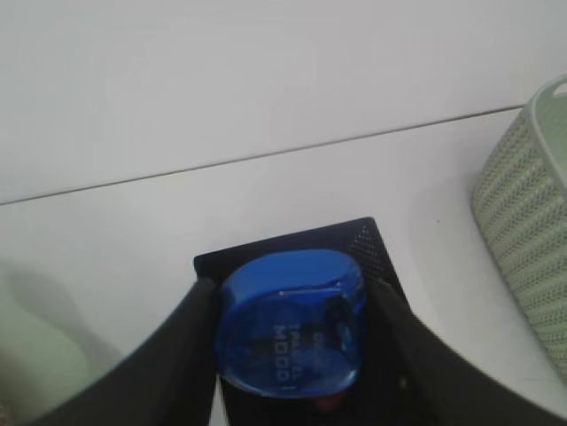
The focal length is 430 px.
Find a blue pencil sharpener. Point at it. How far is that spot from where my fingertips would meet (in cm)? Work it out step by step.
Where the fingertips would meet: pixel (292, 313), depth ≈ 12.0 cm
Blue pencil sharpener: pixel (290, 330), depth ≈ 10.2 cm
Forward = object depth - fingertip depth = 10.2 - 12.0 = -1.8 cm
Right of the fingertips ≈ -0.1 cm
Down from the fingertips ≈ -0.1 cm
Distance = √(forward² + right² + down²) = √((-1.8)² + (-0.1)² + (-0.1)²) = 1.8 cm
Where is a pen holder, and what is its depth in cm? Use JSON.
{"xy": [368, 244], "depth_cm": 16.2}
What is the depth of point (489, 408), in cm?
6.5
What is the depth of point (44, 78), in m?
0.302
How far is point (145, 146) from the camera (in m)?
0.289
